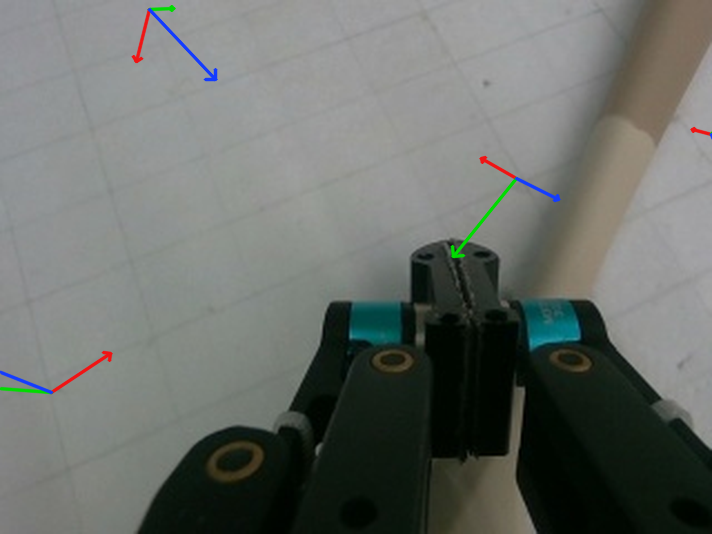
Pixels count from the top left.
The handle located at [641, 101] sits 12.0 cm from the camera.
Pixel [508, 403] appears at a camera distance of 7.3 cm.
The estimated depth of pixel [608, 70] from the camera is 12.5 cm.
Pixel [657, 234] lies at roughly 11.1 cm from the camera.
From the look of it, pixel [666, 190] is 11.4 cm from the camera.
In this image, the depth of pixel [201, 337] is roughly 11.1 cm.
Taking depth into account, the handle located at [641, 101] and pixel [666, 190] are 2.5 cm apart.
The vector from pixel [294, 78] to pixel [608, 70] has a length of 8.5 cm.
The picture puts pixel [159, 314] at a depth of 11.3 cm.
